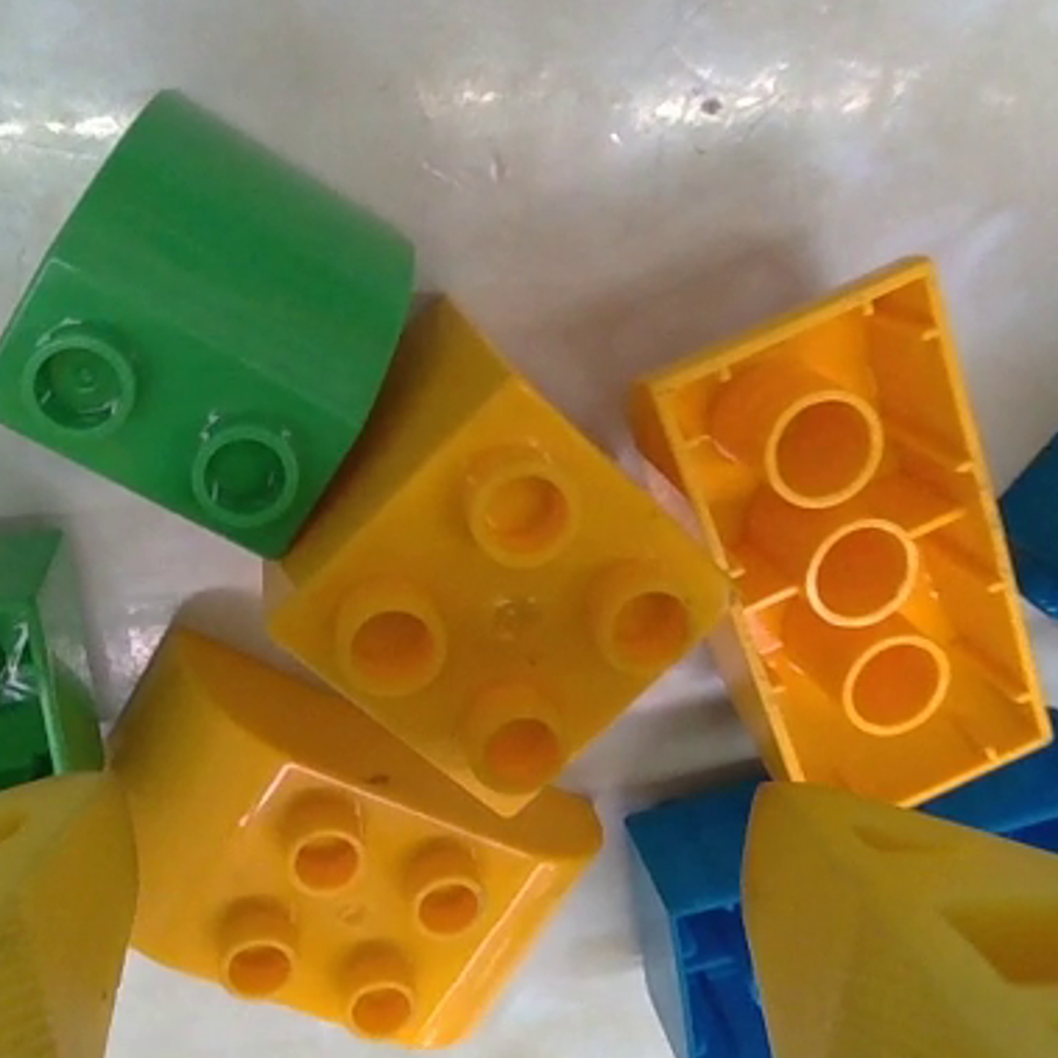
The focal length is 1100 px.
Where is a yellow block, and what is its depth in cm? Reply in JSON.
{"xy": [322, 877], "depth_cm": 12.4}
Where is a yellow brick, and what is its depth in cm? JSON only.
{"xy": [484, 584], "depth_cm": 9.6}
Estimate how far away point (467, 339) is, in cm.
10.6
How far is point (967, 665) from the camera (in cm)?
13.4
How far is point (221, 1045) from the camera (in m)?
0.156
